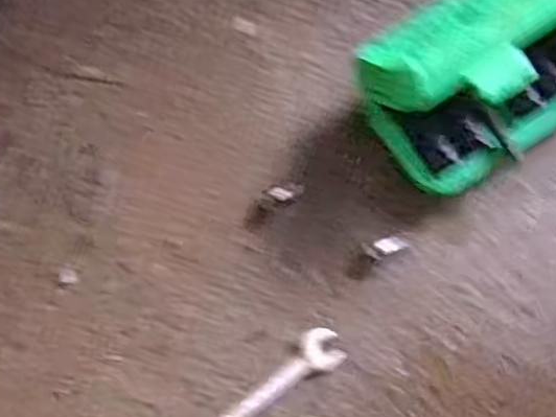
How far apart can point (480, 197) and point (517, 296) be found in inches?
2.88

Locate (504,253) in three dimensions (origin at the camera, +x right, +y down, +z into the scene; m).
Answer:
(0.156, 0.031, 0.514)

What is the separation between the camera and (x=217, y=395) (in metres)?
0.503

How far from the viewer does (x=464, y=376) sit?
1.610 ft

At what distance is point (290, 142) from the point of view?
0.548 metres

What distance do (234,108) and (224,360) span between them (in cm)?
18.1

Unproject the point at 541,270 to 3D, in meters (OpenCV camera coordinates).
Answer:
(0.181, 0.042, 0.508)

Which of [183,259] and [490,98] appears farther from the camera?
[183,259]

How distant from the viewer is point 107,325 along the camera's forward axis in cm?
52.9

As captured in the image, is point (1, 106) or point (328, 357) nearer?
point (328, 357)

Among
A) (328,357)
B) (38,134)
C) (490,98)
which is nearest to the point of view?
(490,98)

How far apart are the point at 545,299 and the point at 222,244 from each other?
22.5 cm

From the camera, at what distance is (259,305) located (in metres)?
0.520

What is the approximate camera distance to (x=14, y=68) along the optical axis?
0.588m

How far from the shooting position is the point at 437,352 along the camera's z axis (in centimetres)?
49.7

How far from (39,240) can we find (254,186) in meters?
0.154

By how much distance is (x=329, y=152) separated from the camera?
0.544 m

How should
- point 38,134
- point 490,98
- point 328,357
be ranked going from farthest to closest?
point 38,134 > point 328,357 > point 490,98

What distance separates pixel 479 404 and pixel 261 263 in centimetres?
17.4

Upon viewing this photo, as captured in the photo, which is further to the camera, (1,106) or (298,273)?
(1,106)

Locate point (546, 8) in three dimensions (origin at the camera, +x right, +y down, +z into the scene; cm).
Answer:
(16.1, -12.0, 45.1)

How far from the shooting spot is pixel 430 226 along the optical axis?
52.0 centimetres

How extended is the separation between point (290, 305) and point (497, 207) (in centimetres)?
15.9
